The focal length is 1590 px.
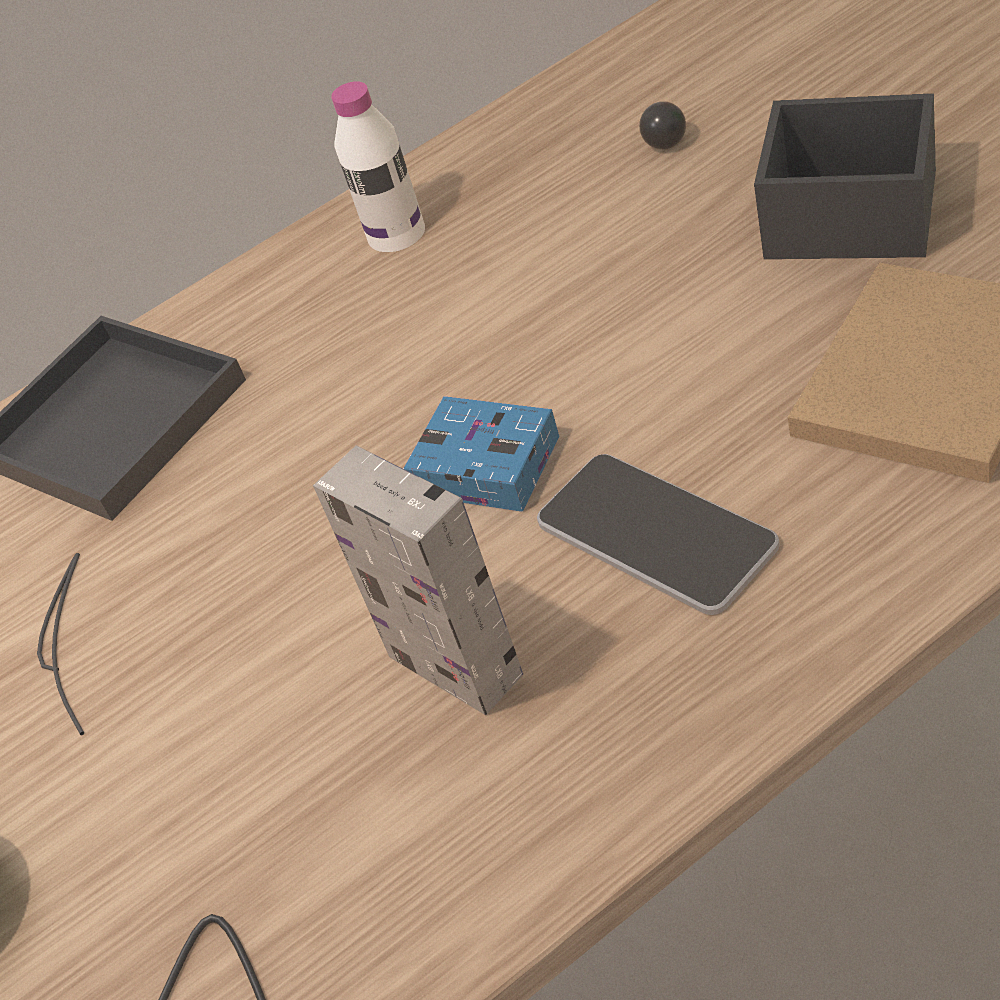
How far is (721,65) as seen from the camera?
1.43 m

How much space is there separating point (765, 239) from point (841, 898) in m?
0.80

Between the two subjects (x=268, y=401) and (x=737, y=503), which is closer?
(x=737, y=503)

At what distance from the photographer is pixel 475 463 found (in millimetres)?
1107

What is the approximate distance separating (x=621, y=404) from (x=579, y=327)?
0.320ft

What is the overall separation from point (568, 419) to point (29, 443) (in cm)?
44.3

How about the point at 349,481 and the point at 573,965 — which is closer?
the point at 349,481

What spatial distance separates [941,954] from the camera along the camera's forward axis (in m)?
1.62

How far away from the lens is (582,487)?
1098 mm

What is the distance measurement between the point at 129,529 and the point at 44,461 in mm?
122

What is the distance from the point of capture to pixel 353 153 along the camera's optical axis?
1.28 meters

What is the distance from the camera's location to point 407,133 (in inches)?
113.23

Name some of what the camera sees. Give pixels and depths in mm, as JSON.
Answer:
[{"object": "bin", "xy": [847, 201], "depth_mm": 1173}, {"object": "tray", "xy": [111, 414], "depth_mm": 1276}]

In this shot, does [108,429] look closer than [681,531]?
No

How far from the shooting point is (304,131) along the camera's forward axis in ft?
9.70

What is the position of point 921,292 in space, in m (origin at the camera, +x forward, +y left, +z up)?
(1.139, -0.303, 0.149)

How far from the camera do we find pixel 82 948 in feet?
3.10

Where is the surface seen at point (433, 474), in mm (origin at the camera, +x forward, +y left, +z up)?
(1112, 47, 18)
